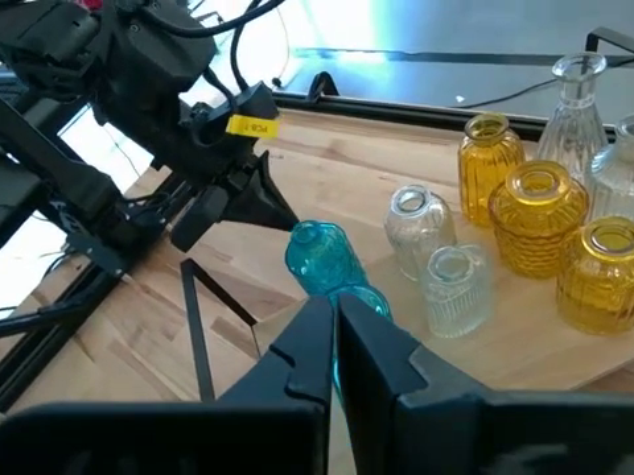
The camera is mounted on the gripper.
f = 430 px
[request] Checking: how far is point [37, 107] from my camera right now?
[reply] 925 millimeters.
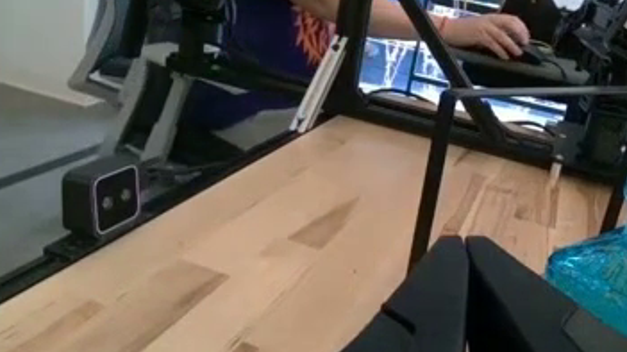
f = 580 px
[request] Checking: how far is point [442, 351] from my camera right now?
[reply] 63 millimeters.
